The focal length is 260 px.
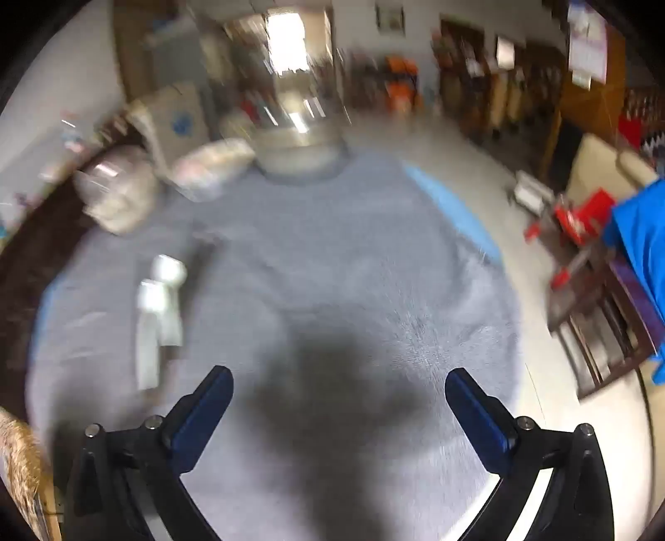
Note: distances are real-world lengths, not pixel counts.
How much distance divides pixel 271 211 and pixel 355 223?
5.60 inches

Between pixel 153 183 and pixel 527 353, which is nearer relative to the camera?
pixel 153 183

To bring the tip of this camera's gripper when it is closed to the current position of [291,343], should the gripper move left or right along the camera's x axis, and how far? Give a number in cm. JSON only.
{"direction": "left", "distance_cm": 4.5}

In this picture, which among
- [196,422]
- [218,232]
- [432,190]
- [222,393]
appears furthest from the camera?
[432,190]

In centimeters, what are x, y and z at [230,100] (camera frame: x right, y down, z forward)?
(-139.3, -254.0, 242.6)

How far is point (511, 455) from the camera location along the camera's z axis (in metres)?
0.050

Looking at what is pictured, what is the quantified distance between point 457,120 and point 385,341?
15.096ft

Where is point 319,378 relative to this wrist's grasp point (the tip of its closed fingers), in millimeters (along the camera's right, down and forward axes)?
(-16, 40, 91)

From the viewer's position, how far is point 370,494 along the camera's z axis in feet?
0.502

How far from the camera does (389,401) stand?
0.667 feet

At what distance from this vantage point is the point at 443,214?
367mm

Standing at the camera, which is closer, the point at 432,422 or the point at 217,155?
the point at 432,422

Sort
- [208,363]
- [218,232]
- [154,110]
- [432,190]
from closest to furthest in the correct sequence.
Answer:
[208,363]
[218,232]
[432,190]
[154,110]

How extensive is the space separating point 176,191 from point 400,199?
1.735 feet

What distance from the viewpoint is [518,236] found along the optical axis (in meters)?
1.254

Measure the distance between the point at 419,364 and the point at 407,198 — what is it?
0.290 m

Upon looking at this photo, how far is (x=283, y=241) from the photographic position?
0.343 meters

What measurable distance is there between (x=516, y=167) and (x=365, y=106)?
2.694 m

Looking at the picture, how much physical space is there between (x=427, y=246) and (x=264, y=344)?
9.33 inches

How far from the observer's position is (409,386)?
0.210 m

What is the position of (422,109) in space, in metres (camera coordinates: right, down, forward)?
(1.473, -3.181, 3.391)

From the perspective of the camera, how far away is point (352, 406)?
20.3 cm

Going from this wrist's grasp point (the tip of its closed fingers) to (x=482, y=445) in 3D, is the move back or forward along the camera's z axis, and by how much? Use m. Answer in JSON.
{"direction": "back", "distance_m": 0.065}

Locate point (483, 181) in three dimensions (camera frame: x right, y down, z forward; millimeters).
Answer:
(1201, -914, 1696)

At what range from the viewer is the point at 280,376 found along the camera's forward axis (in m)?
0.223

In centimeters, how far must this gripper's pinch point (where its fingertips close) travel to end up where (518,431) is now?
9.2

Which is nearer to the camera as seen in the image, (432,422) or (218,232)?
(432,422)
